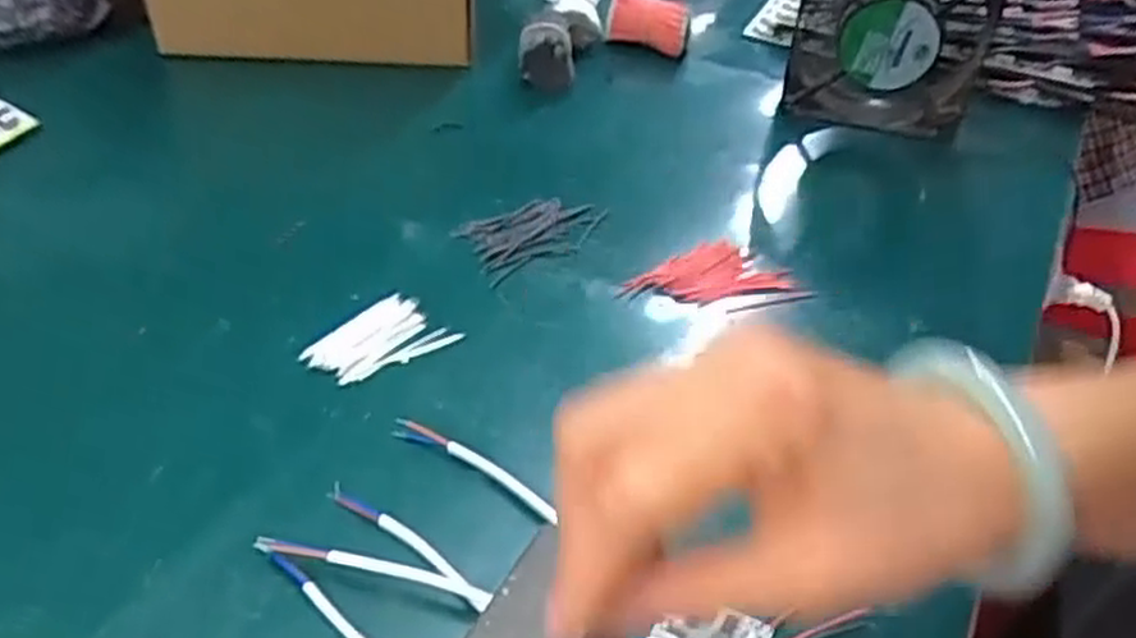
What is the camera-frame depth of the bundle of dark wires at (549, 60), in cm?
64.5
